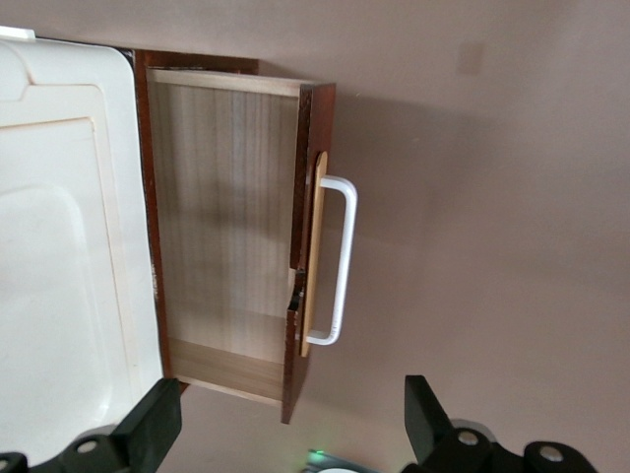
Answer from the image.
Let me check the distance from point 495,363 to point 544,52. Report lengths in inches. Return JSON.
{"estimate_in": 14.9}

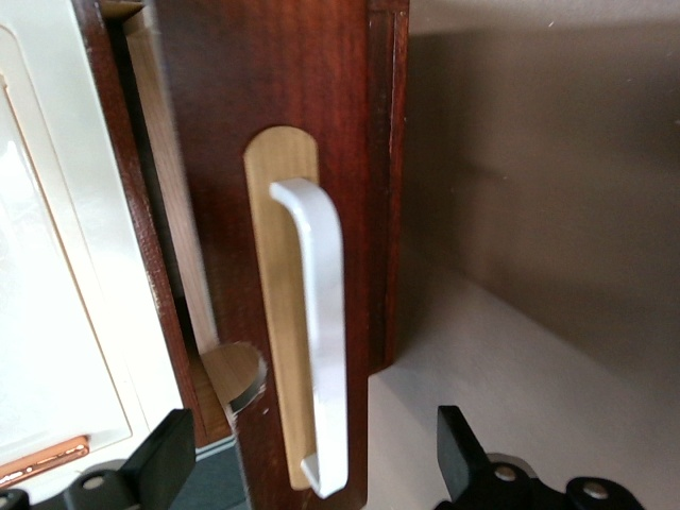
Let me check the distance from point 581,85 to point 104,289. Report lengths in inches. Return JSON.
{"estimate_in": 12.0}

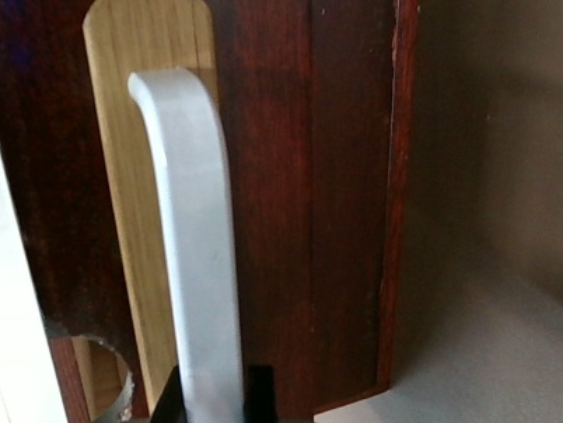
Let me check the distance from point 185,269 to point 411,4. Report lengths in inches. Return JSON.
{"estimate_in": 8.3}

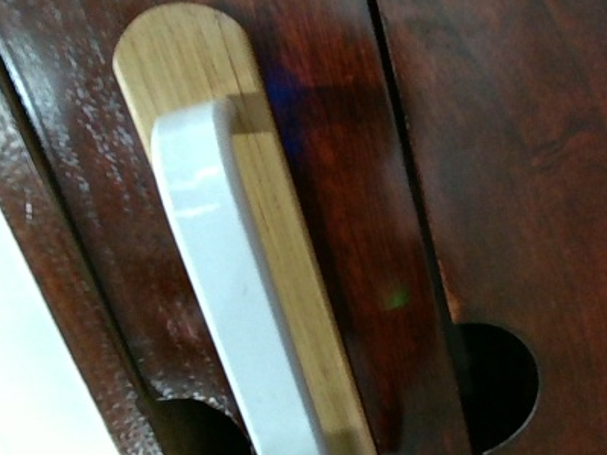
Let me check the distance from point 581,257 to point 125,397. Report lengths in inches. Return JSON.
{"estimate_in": 4.9}

